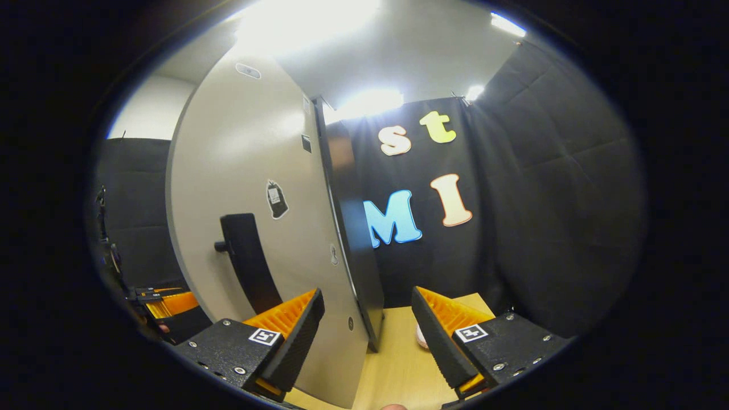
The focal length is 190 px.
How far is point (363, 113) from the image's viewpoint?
1.08 m

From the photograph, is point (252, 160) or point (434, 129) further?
point (434, 129)

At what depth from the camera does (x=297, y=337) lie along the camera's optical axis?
7.1 cm

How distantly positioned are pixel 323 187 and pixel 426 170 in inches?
28.00

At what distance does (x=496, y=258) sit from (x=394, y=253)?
21.80 inches

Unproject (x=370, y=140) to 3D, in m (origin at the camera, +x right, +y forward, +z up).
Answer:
(0.029, 1.018, 0.463)

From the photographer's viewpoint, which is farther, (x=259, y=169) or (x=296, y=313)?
(x=259, y=169)

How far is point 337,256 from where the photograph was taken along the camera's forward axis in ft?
1.19

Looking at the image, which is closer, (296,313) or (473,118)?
(296,313)

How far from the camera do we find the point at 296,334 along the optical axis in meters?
0.07

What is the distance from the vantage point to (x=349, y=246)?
0.38 metres

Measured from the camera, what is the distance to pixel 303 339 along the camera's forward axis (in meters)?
0.08

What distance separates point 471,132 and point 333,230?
3.374ft

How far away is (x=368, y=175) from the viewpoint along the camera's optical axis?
0.99 metres

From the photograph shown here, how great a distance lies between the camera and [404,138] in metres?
0.97

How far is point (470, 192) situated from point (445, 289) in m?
0.59

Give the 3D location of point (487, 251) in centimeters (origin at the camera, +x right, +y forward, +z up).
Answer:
(63.6, 77.9, -24.9)

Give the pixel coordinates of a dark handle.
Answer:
(248, 262)
